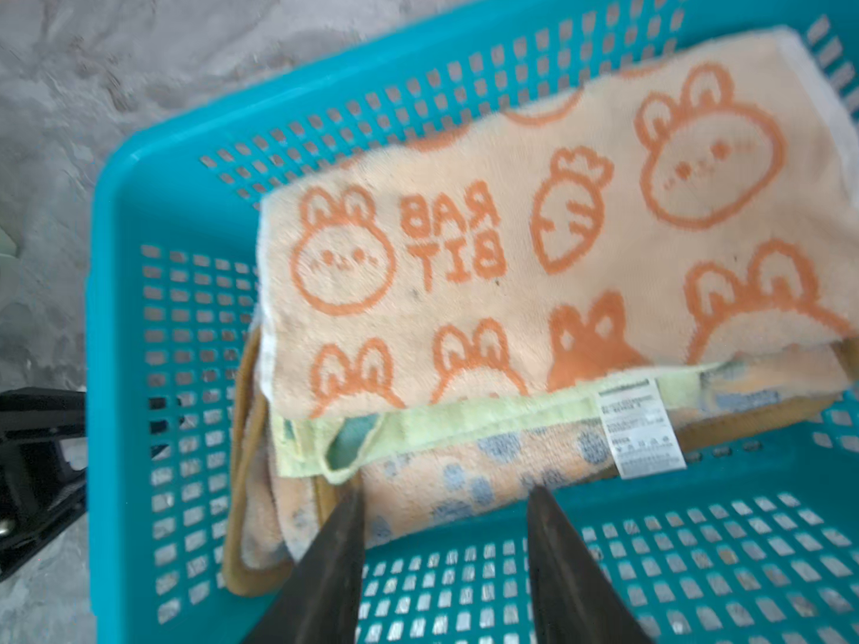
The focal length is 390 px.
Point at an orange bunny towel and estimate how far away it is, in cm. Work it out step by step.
Position in the image: (653, 219)
Edge pixels: (551, 98), (605, 374)
Apparent size = √((605 - 551)² + (374 - 98)²) = 281 px
Actual size ≈ 11.3 cm
Distance from the camera = focal length × actual size / apparent size = 390 × 11.3 / 281 = 15.7 cm
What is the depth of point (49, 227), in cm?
34.4
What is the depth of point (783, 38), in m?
0.16
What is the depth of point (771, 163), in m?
0.15
